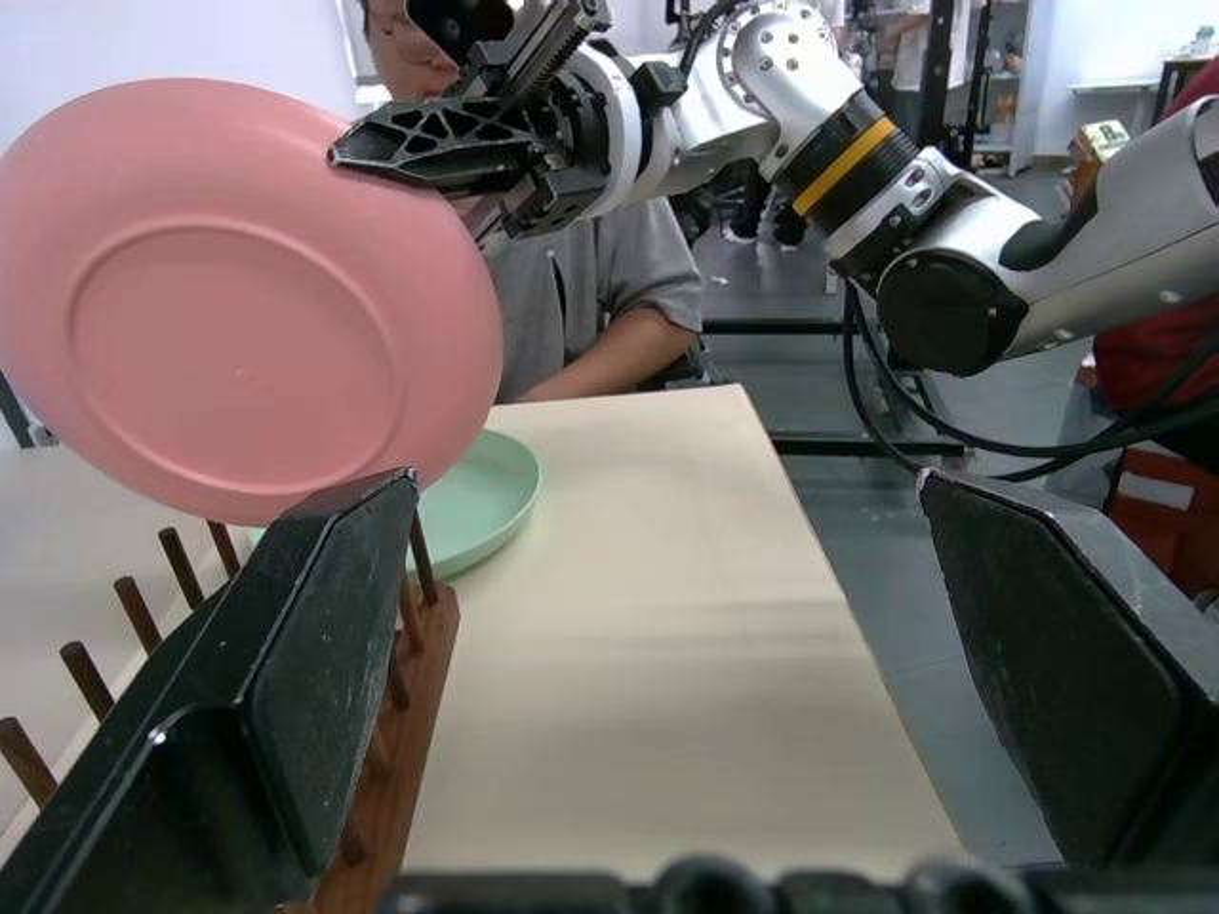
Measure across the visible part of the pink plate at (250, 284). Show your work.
Physical size ≈ 15.8 cm
Endpoints: (250, 88), (250, 522)
Size in the image = 522 - 88 = 434 px
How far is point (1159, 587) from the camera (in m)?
0.068
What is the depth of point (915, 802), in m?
0.291
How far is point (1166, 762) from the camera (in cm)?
6.1
